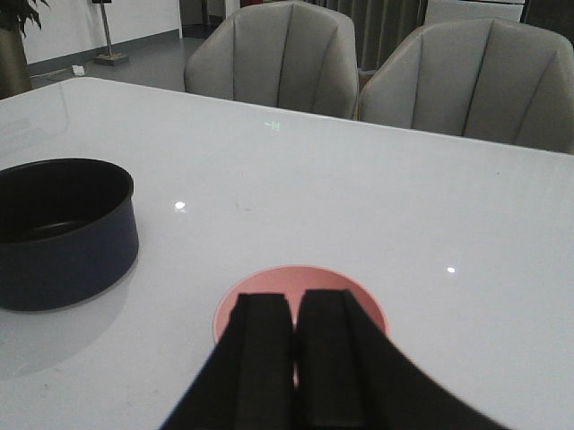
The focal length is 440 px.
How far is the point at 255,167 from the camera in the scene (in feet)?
2.315

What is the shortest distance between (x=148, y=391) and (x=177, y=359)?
0.035 metres

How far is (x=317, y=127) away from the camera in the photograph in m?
0.859

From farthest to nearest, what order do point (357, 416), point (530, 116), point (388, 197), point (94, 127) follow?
point (530, 116) → point (94, 127) → point (388, 197) → point (357, 416)

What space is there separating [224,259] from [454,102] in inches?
31.97

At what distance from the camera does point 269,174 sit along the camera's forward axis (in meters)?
0.685

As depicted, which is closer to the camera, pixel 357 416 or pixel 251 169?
pixel 357 416

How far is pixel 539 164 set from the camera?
0.735m

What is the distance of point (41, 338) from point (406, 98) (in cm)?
93.7

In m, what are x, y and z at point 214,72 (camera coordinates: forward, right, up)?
(1.212, -0.190, 0.363)

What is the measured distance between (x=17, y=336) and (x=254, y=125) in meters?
0.567

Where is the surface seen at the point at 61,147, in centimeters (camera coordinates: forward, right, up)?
(75.5, -37.8, 9.7)

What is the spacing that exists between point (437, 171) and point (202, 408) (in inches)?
27.09

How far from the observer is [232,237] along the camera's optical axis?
53.7cm

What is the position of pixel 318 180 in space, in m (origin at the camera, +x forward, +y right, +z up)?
(0.671, 0.053, 0.037)

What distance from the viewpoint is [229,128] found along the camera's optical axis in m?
0.846

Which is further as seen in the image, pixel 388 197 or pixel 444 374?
pixel 388 197

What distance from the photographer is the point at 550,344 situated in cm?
40.6

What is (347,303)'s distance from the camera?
0.109 meters

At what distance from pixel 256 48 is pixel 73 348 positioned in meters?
1.004

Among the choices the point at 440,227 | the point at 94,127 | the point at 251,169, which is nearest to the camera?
the point at 440,227

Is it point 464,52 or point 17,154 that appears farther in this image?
point 464,52

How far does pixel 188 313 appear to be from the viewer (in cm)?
42.7
